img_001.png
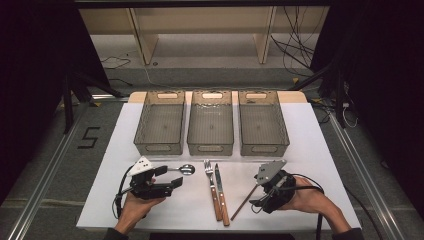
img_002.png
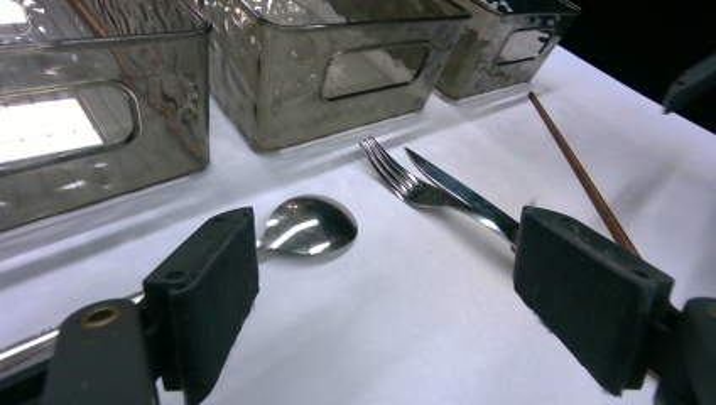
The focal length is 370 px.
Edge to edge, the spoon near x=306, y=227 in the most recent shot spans 5 centimetres.
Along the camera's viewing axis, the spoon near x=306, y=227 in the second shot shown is 18 centimetres out.
